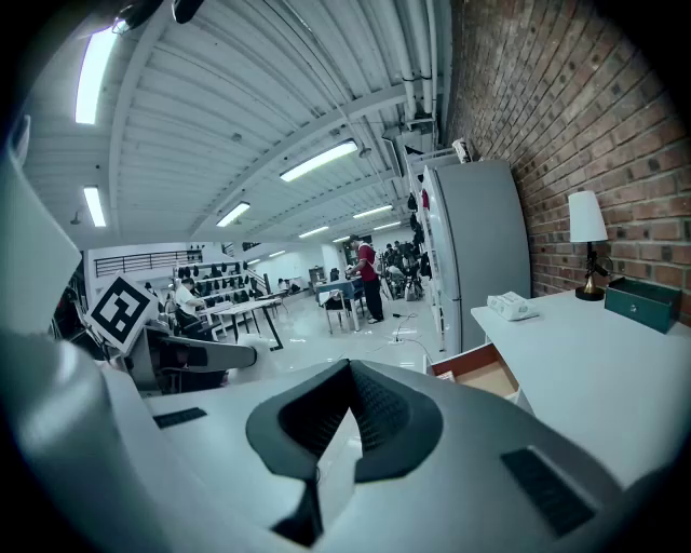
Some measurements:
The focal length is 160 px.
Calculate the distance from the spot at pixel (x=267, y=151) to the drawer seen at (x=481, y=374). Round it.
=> 3.4 m
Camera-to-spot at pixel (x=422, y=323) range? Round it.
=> 2.2 m
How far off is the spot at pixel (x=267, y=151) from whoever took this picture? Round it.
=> 2.1 m
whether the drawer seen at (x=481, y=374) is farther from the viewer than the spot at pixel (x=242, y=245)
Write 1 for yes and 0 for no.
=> 0
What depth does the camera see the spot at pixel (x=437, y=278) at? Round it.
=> 1.4 m
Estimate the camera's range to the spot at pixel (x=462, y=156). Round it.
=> 0.8 m
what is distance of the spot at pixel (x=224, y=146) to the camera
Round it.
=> 1.6 m
